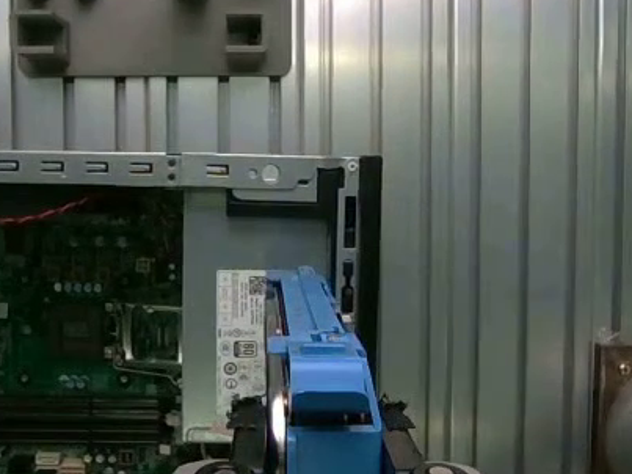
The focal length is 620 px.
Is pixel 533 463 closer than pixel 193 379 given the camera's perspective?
No

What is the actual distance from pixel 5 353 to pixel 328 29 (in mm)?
347

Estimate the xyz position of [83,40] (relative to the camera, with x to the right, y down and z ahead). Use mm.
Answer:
(-174, -147, 446)

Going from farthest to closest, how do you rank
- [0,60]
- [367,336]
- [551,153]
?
[551,153] → [0,60] → [367,336]

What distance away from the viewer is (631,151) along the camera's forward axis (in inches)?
19.95

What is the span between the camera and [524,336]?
1.676 ft

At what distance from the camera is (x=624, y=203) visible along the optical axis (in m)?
0.510

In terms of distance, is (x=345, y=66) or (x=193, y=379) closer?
(x=193, y=379)

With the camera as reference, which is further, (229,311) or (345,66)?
(345,66)

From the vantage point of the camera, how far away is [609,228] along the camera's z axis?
20.10 inches

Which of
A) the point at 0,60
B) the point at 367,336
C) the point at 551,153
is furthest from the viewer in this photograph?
the point at 551,153

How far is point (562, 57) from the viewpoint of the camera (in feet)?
1.619

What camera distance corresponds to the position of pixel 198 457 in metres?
0.472

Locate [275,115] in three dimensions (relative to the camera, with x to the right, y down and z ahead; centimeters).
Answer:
(-3.2, -9.4, 47.7)

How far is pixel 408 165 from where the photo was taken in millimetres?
488

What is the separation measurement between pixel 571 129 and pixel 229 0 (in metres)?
0.287

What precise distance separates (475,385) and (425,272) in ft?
0.329

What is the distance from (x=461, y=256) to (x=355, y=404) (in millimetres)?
377

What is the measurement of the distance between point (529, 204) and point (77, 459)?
0.398m

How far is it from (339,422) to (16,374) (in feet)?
1.299

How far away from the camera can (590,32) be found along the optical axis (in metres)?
0.494

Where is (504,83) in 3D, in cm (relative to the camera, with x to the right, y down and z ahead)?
(14.8, -12.1, 49.0)

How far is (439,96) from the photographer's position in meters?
0.485
